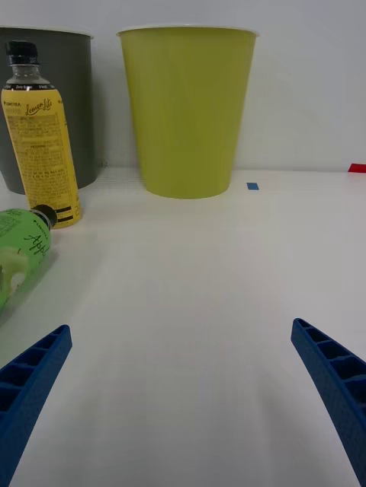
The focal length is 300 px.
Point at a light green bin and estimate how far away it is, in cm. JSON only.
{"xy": [187, 102], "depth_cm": 40.4}
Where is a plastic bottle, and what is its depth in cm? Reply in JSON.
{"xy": [34, 116], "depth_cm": 31.6}
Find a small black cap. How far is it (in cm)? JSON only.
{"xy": [14, 51], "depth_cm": 29.2}
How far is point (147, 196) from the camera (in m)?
0.493
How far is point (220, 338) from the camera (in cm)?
23.6
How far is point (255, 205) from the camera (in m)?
0.470
